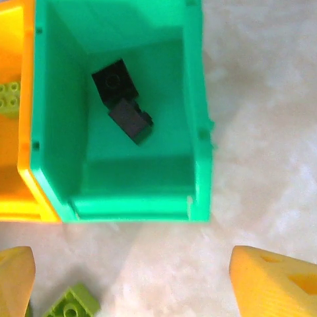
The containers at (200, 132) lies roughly 9.1 cm from the fingertips.
